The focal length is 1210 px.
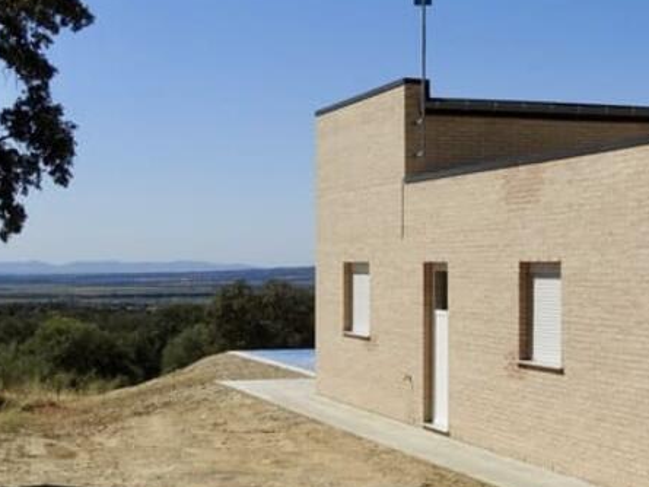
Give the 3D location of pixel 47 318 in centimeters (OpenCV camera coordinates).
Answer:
(-1346, 367, 6016)

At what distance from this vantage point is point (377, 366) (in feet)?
65.0

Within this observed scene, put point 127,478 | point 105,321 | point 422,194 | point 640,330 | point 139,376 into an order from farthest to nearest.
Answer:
point 105,321 > point 139,376 > point 422,194 > point 127,478 > point 640,330

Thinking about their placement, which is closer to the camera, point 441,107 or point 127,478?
point 127,478

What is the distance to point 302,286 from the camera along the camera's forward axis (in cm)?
6539

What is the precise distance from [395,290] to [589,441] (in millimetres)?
6264

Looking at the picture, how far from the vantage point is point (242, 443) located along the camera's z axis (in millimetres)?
17425

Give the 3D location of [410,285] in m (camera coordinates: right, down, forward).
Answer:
(1.31, 0.63, 18.31)

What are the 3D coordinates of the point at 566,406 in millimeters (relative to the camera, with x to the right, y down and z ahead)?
(2760, 1859, 13590)

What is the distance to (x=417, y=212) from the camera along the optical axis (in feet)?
58.8

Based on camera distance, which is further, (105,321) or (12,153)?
(105,321)

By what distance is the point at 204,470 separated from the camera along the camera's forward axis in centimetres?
1519

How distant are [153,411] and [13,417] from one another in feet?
7.91

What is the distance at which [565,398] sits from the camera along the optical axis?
1362 centimetres

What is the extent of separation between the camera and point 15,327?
62883 millimetres

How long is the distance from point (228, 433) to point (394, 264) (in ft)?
12.0

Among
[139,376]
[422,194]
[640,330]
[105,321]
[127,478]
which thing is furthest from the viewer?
[105,321]

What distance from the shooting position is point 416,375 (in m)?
18.2

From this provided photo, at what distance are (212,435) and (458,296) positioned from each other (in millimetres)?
4620

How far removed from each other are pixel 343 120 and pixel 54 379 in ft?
41.5

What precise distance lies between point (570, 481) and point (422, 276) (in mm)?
5269

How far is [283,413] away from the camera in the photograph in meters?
20.3
